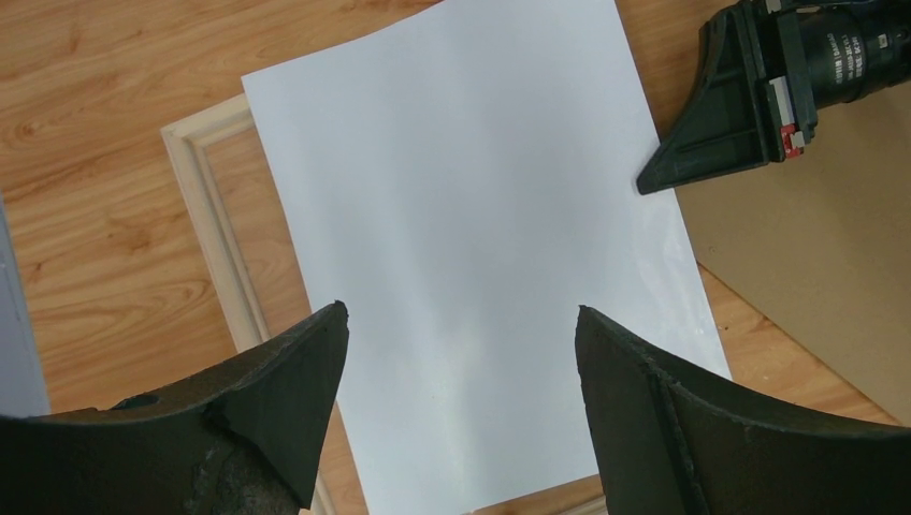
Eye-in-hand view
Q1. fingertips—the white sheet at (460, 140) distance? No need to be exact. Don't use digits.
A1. ten inches

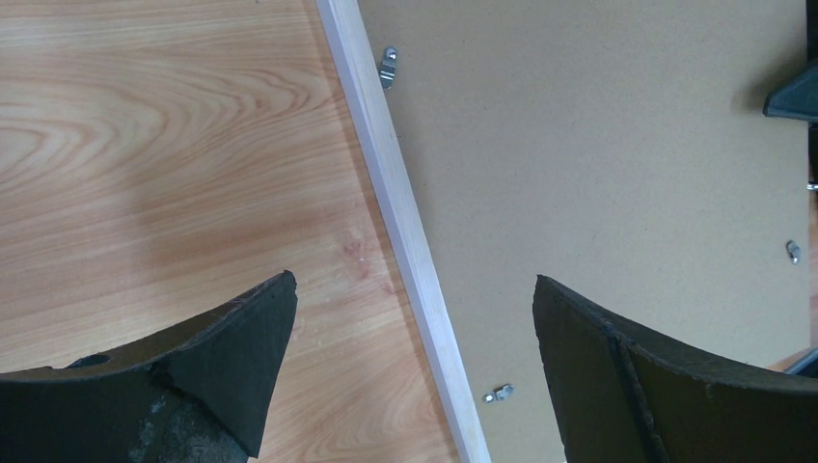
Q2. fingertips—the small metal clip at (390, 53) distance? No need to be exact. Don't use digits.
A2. six inches

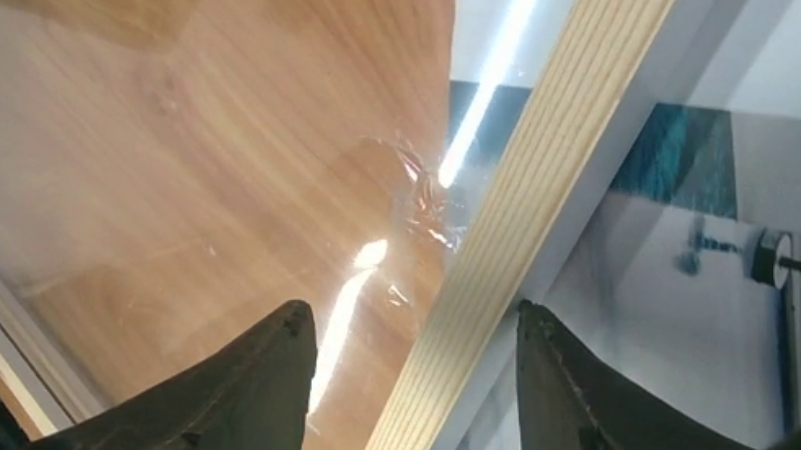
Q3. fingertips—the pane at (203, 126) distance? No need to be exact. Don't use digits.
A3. five inches

